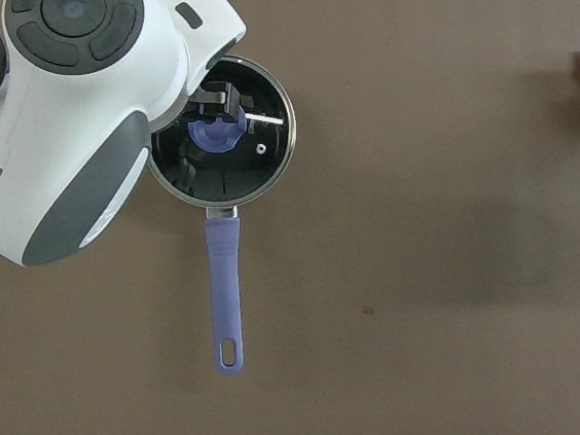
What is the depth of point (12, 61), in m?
0.327
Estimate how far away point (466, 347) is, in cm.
84.7
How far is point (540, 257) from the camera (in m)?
0.857
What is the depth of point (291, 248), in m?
0.860
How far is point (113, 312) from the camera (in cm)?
84.8
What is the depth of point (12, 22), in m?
0.327
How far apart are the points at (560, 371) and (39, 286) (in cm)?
63.4
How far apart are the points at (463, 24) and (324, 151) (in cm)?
24.2
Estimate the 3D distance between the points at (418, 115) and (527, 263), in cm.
22.2
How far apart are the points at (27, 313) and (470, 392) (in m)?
0.540
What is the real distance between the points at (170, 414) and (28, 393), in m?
0.169
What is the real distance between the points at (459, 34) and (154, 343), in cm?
53.9
